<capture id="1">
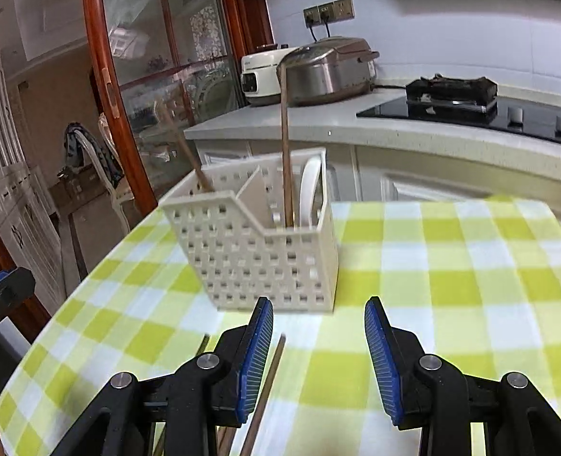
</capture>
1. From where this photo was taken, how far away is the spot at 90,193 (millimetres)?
4212
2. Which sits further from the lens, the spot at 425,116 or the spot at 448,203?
spot at 425,116
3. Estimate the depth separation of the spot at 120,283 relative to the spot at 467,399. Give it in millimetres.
383
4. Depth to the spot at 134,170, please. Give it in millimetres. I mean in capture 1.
1105
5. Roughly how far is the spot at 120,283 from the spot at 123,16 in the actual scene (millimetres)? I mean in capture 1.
1148
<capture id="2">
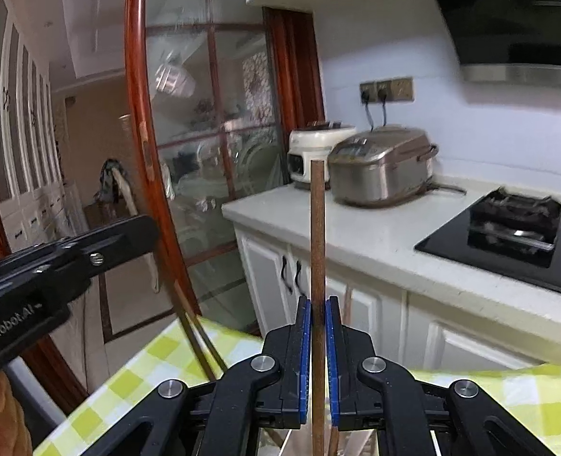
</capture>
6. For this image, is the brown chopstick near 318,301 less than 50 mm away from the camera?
Nope.
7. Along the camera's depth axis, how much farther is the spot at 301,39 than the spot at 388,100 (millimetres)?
197
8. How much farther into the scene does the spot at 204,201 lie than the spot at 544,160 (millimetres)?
645
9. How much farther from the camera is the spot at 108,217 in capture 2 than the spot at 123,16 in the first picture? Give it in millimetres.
3817
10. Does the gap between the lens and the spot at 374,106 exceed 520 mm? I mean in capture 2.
Yep.
